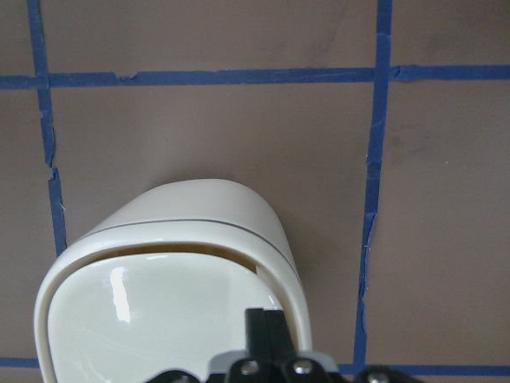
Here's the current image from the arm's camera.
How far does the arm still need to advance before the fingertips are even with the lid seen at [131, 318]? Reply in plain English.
Something like 0.021 m.
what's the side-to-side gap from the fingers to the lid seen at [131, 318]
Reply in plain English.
Something like 0.058 m left.
